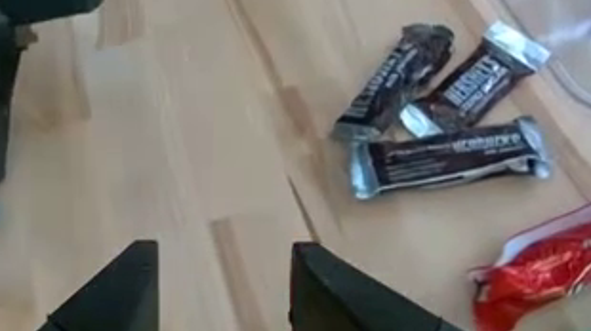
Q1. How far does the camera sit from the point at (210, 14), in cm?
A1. It's roughly 36.4 cm from the lens.

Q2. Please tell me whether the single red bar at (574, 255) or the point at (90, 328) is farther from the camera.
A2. The single red bar at (574, 255), by depth.

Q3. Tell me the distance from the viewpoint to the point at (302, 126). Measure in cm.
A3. 32.4 cm, roughly.

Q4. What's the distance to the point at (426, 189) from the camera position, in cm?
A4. Roughly 30.5 cm.

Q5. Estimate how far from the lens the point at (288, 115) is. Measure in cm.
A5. Somewhere near 32.7 cm.

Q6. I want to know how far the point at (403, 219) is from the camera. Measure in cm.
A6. Approximately 29.7 cm.

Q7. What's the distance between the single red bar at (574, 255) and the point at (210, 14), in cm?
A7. ~22.3 cm

